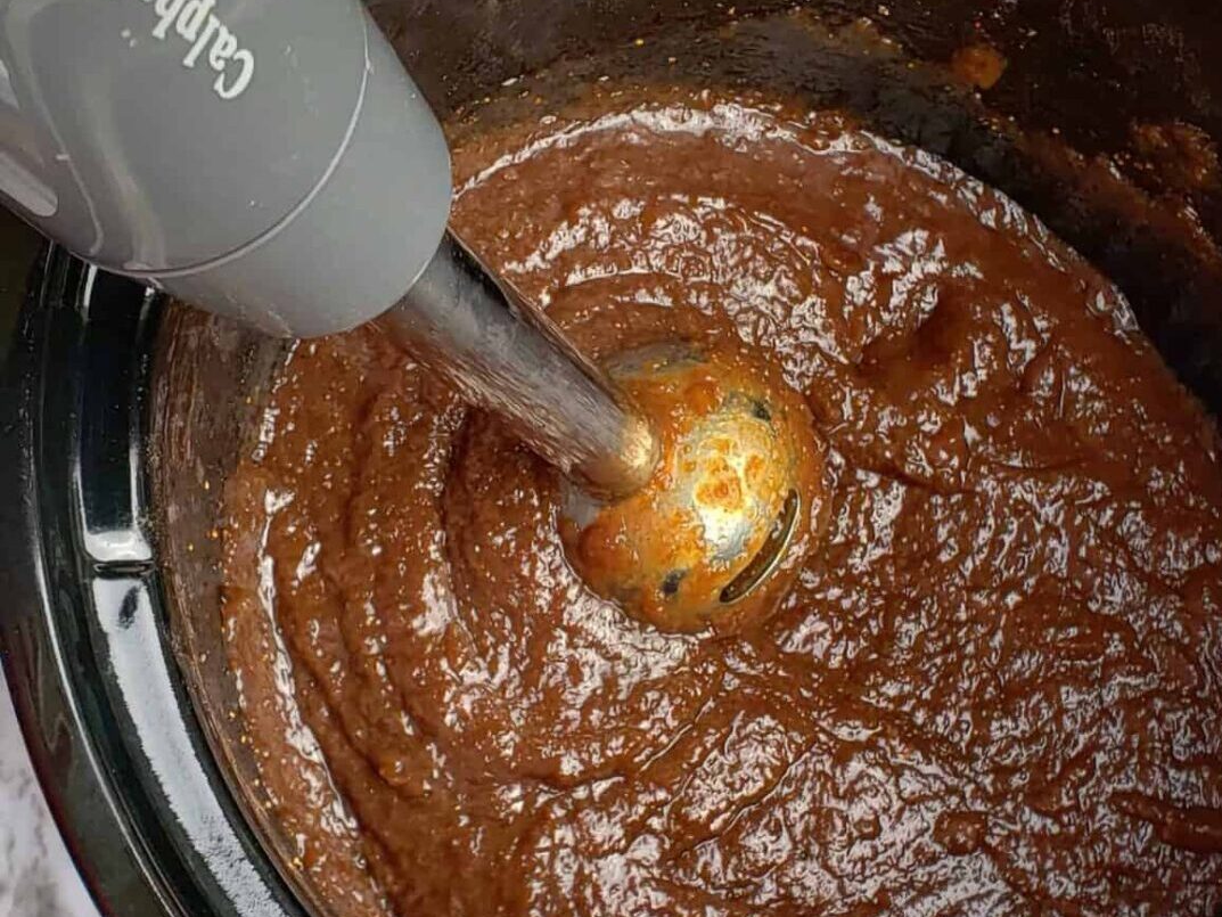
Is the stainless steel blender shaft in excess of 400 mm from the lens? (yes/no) yes
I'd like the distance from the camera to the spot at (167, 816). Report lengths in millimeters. approx. 602 mm
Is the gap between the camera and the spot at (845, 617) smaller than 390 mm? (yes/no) no
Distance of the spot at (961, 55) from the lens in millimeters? approx. 783 mm
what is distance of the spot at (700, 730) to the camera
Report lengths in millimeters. approx. 747 mm
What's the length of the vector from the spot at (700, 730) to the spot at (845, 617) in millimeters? approx. 67 mm
